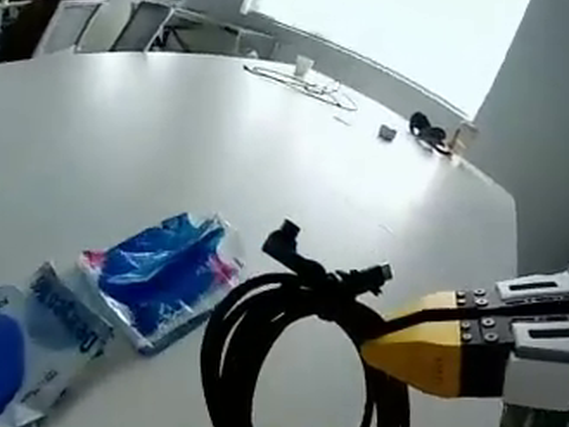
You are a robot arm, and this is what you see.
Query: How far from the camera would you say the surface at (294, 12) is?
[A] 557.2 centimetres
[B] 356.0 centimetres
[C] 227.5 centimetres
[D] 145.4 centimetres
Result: C
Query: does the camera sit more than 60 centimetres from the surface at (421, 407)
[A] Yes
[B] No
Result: B
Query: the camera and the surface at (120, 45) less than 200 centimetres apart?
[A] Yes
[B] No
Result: A
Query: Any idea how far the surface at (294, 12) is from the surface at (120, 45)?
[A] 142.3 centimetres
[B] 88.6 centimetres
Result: A
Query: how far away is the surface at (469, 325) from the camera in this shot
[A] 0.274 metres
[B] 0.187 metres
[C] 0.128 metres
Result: C
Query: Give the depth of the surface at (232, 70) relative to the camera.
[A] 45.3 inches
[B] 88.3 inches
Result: A
